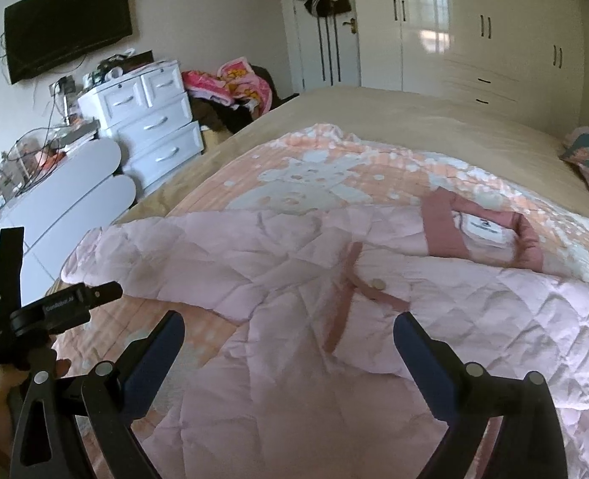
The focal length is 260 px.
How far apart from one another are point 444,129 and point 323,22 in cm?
255.3

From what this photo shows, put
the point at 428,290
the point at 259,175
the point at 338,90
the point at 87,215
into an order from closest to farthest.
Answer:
the point at 428,290 → the point at 259,175 → the point at 87,215 → the point at 338,90

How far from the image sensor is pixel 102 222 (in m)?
0.945

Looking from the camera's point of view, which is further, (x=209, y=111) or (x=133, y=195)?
(x=209, y=111)

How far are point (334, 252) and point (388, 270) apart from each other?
0.081 meters

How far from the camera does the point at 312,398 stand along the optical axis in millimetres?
204

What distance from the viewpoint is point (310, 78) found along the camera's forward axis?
282.0cm

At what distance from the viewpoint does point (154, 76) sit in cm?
101.6

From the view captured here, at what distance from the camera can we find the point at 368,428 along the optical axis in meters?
0.177

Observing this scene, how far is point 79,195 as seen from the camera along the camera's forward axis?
0.805 meters

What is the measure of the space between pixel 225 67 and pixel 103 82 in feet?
3.995

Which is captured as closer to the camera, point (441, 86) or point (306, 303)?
point (306, 303)

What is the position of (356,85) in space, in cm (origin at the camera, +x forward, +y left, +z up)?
(256.5, -73.1, 179.4)

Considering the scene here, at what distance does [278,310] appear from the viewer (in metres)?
0.275

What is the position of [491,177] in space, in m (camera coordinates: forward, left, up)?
(0.472, -0.470, 0.150)

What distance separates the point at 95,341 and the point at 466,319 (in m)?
0.469

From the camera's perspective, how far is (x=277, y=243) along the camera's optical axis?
1.151 feet

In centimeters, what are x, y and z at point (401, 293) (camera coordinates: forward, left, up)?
(24.9, -11.2, -5.6)

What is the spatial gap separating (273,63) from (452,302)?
10.147 feet

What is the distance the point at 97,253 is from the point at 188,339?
0.874 feet

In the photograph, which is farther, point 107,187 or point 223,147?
point 107,187

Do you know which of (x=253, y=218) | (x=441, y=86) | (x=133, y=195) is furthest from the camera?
(x=441, y=86)

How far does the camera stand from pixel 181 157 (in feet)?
4.452
